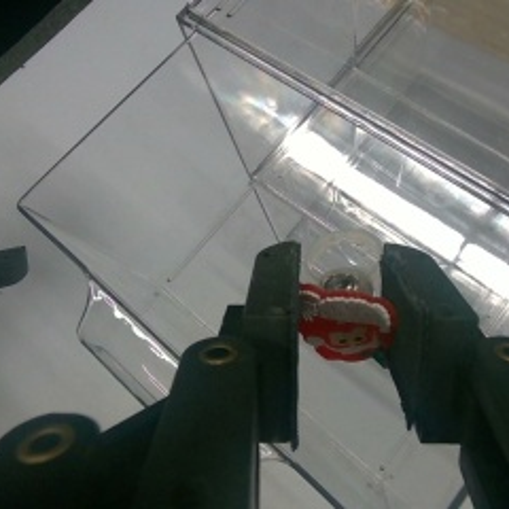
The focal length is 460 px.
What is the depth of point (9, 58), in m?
0.81
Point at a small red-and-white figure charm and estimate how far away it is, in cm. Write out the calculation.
Position in the image: (344, 321)
Edges: (341, 359), (350, 289)
Apparent size = √((350 − 341)² + (359 − 289)²) = 71 px
True size ≈ 1.5 cm
Distance = focal length × true size / apparent size = 460 × 1.5 / 71 = 9.7 cm
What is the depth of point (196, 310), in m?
0.36
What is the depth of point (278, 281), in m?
0.09
